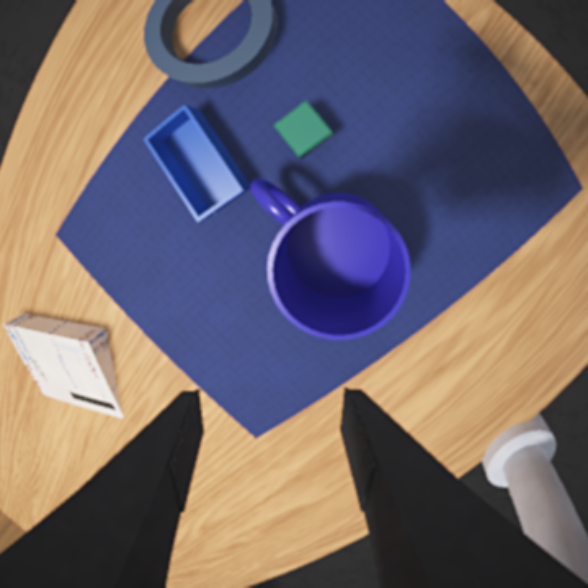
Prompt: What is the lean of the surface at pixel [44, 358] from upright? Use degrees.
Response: around 75°

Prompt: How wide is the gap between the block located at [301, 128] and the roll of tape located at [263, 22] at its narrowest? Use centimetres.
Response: around 5 cm

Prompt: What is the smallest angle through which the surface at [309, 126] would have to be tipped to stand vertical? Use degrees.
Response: around 90°

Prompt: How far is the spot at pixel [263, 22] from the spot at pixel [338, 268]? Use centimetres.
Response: around 20 cm

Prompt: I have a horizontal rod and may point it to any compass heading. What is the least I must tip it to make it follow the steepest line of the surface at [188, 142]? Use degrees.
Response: around 0°

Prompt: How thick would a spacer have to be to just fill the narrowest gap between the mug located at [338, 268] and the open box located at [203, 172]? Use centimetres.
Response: around 1 cm

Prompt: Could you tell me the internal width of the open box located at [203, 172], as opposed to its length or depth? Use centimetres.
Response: around 4 cm

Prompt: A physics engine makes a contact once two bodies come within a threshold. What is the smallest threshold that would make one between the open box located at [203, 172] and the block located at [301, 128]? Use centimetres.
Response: around 4 cm

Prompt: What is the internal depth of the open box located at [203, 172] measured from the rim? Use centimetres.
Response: around 3 cm

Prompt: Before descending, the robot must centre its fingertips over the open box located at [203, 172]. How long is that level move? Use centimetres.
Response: around 12 cm

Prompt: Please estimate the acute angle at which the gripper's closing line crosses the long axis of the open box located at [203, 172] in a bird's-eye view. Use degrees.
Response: around 57°

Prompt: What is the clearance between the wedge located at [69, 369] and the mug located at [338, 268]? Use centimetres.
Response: around 21 cm

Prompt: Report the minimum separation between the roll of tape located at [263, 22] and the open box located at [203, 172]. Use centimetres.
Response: around 2 cm

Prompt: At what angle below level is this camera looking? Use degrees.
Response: around 69°

